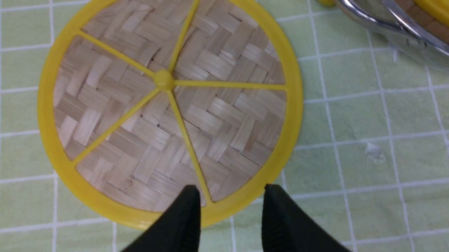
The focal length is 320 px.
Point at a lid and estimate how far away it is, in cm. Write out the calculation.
Location: (165, 115)
Endpoints: (38, 114), (302, 114)
Size in pixels = 302 − 38 = 264 px
Real size ≈ 21.1 cm
Depth = focal length × real size ÷ size in pixels = 320 × 21.1 ÷ 264 = 25.6 cm
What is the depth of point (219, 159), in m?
0.24
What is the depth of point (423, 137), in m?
0.27
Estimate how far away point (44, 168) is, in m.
0.26
